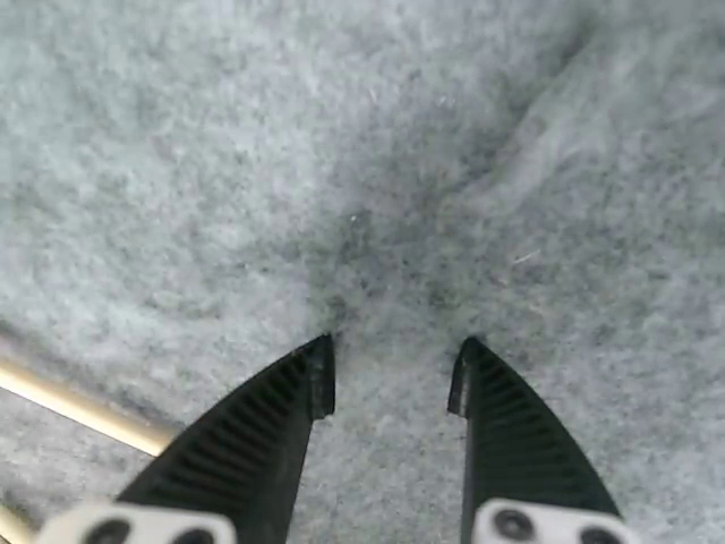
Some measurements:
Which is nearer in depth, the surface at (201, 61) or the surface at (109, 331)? the surface at (201, 61)
